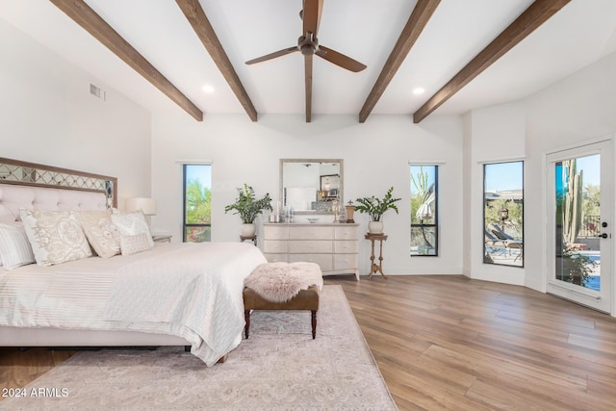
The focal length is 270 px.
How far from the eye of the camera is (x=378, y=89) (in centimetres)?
374

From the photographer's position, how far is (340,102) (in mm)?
4523

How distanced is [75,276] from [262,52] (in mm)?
2789

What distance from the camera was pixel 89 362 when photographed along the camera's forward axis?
2031 mm

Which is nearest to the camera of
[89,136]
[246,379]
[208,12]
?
[246,379]

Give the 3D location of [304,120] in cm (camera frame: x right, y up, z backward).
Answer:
(-6, 160, -507)

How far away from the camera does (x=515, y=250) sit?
4473mm

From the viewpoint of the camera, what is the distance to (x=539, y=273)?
405 cm

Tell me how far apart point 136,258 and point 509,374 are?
10.1 feet

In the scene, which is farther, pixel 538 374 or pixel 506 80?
pixel 506 80

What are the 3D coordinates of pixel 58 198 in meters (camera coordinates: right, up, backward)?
(-2.74, 0.07, -2.95)

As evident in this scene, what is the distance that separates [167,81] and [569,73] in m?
5.37

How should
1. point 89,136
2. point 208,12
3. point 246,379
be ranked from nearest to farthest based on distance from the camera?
point 246,379 → point 208,12 → point 89,136

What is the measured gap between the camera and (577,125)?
3484mm

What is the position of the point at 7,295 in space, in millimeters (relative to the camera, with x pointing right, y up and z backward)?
(-2128, -640, -1903)

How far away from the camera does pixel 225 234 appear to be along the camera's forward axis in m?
5.05

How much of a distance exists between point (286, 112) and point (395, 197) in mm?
2586

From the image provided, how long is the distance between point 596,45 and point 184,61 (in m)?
4.63

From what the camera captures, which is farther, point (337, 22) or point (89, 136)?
point (89, 136)

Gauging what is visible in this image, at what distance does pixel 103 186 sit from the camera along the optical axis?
147 inches

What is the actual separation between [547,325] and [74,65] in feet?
20.0

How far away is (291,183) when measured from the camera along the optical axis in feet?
16.6

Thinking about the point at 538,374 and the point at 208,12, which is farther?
the point at 208,12
